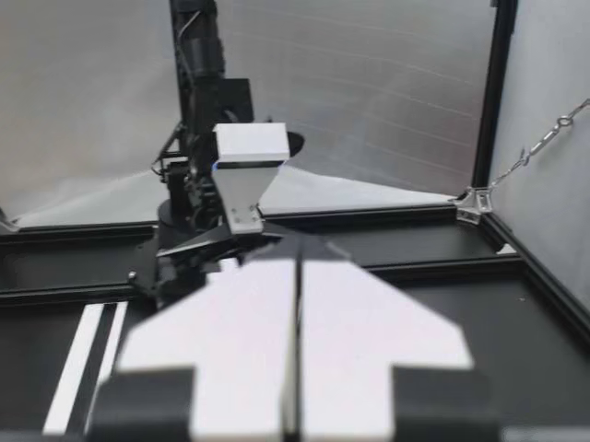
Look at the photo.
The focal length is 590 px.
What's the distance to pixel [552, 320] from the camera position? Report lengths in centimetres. Somewhere near 66.4 centimetres.
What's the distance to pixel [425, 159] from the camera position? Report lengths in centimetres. Somewhere near 101.1 centimetres.
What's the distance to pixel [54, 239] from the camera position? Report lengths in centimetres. Somewhere near 82.9 centimetres.
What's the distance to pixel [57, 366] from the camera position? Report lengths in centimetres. Somewhere near 59.4 centimetres.
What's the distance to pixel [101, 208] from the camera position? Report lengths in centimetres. Somewhere near 92.1 centimetres.
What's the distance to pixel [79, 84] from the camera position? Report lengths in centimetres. Somewhere near 90.1 centimetres.
